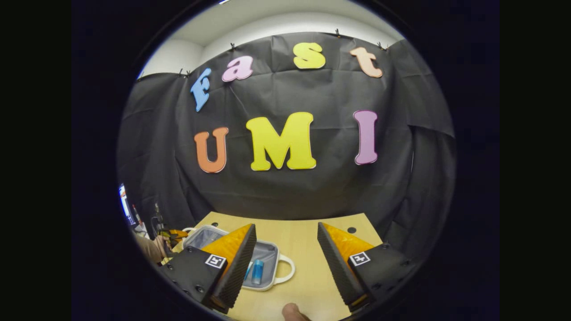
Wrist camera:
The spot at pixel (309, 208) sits 84 cm from the camera.
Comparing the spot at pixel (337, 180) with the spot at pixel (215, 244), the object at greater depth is the spot at pixel (337, 180).
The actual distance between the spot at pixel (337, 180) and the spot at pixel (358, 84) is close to 63 cm.
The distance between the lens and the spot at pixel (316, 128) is 69 cm.
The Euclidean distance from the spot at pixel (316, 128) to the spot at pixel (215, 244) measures 71 cm.
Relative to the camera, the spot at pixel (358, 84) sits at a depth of 57 cm.
